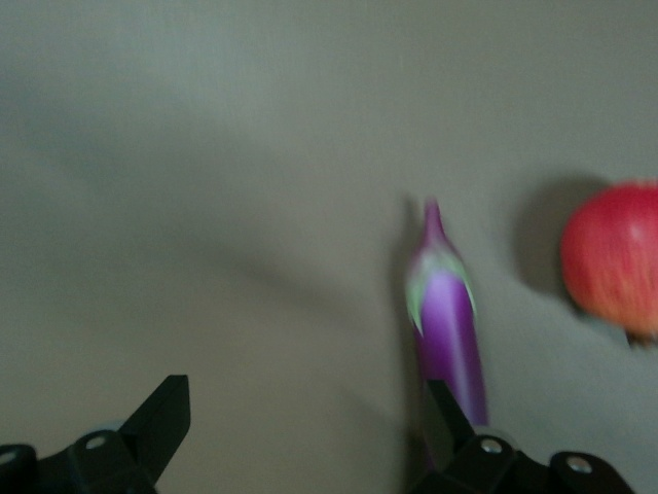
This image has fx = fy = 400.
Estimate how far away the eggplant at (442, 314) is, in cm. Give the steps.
Physical size ≈ 3.6 cm
Opposite edges: (411, 322), (474, 308)
Size in the image = √((474 − 411)² + (322 − 308)²) = 65 px
Distance from the camera = focal length × physical size / size in the image = 400 × 3.6 / 65 = 22.2 cm
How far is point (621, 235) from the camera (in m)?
0.187
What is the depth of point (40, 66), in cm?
26.2
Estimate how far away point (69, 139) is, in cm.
26.6
